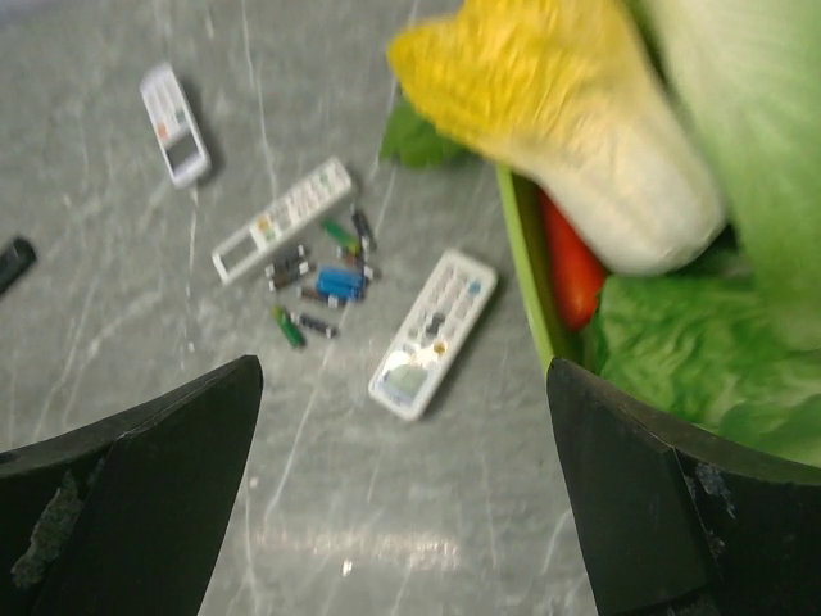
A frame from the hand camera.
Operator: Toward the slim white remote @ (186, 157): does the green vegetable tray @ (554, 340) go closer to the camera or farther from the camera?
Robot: Farther.
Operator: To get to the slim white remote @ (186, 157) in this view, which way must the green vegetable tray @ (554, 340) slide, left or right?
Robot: Left.
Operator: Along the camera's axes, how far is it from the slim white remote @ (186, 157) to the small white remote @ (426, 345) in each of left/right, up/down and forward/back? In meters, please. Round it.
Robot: 0.24 meters right / 0.18 meters down / 0.11 meters back.
